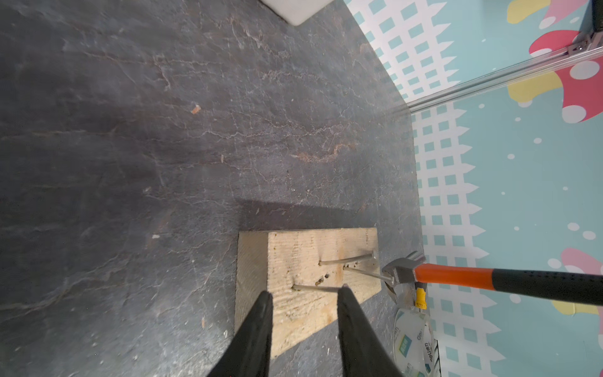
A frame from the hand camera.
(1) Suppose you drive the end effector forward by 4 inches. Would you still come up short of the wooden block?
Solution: No.
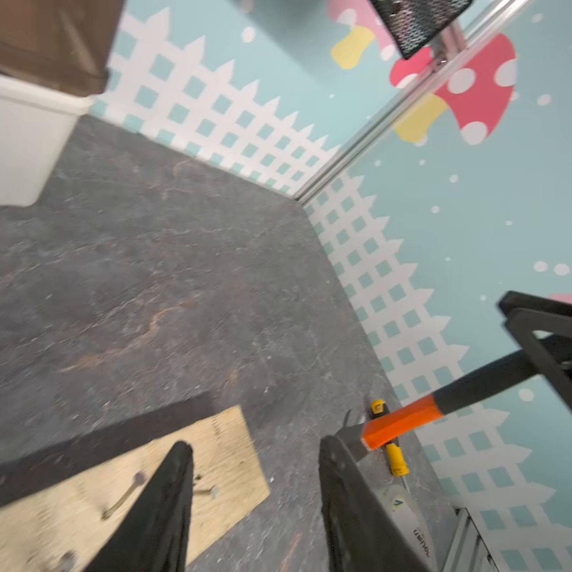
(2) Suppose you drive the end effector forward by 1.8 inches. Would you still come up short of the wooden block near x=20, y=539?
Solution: No.
